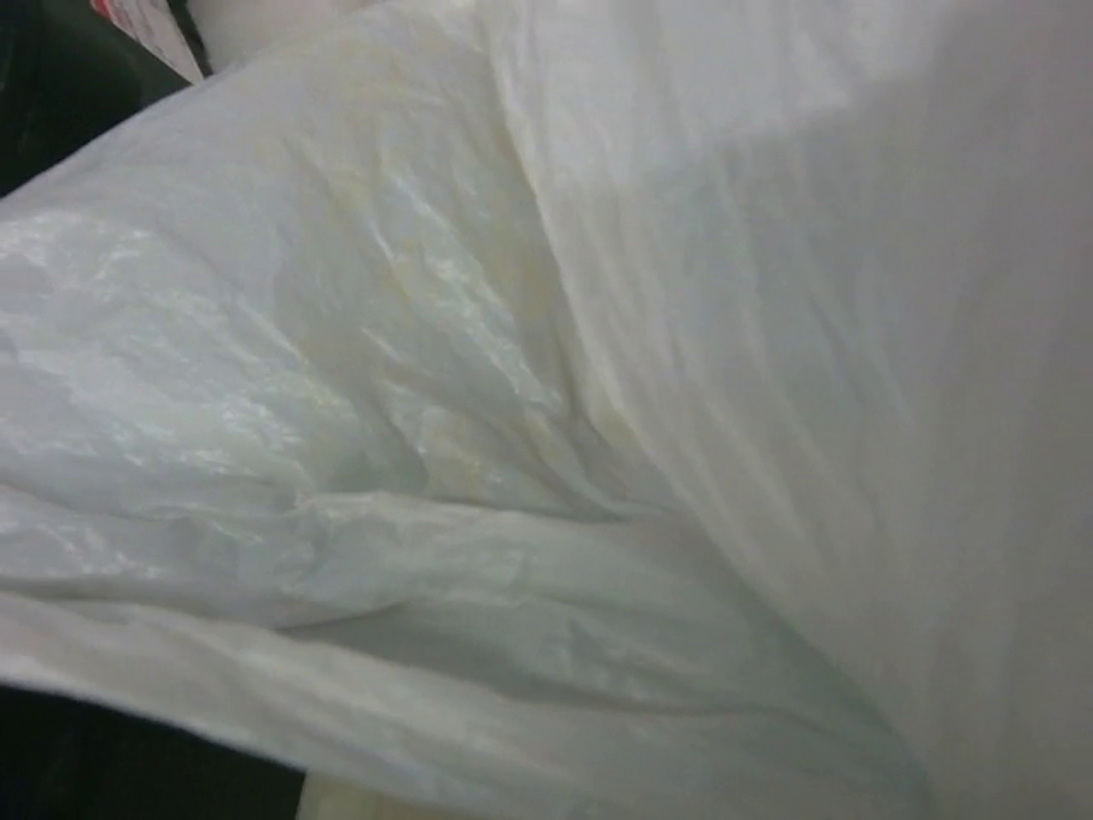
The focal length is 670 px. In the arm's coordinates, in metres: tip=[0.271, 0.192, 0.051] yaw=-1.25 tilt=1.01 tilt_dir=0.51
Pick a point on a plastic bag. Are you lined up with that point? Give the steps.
Plastic bag: pixel (475, 333)
Where the gripper would land if it went straight down: (523, 502)
Gap right in the image ≈ -0.007 m
Gap up in the image ≈ 0.036 m
Image right, in the arm's axes = (cos(yaw), sin(yaw)) = (cos(-1.25), sin(-1.25)) = (0.315, -0.949)
Image up, in the arm's axes = (-sin(yaw), cos(yaw)) = (0.949, 0.315)
Move = gap right · image right + gap up · image up = -0.007 · (0.315, -0.949) + 0.036 · (0.949, 0.315) = (0.032, 0.018) m
New position = tip + move = (0.271, 0.192) + (0.032, 0.018) = (0.303, 0.210) m
Distance to move = √(0.032² + 0.018²) = 0.037 m
Lined up (within 0.02 m)? 0.037 ≥ 0.02, so no
